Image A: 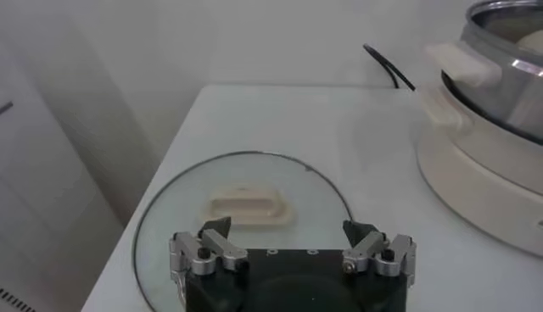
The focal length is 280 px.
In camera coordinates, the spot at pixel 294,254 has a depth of 0.16 meters.
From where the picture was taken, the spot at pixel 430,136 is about 0.42 meters away.
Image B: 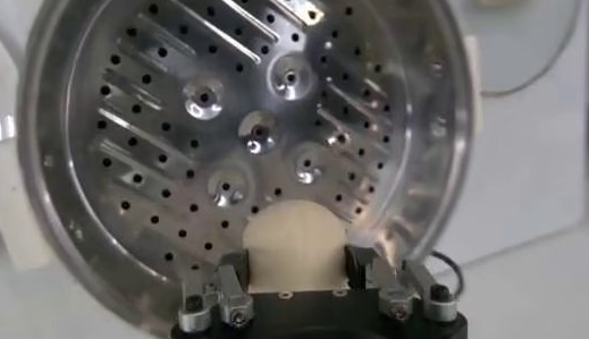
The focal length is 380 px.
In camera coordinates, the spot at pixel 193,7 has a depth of 0.27 meters.
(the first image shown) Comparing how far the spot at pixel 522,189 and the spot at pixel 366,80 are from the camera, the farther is the spot at pixel 366,80.
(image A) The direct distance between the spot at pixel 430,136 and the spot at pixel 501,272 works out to 0.19 meters.
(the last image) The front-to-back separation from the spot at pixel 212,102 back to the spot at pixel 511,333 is 0.15 meters.
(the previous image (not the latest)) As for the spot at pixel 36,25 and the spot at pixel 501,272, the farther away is the spot at pixel 36,25.
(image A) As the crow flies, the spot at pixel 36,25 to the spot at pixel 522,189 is 0.88 meters.
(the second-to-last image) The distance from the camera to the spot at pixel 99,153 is 0.81 meters.
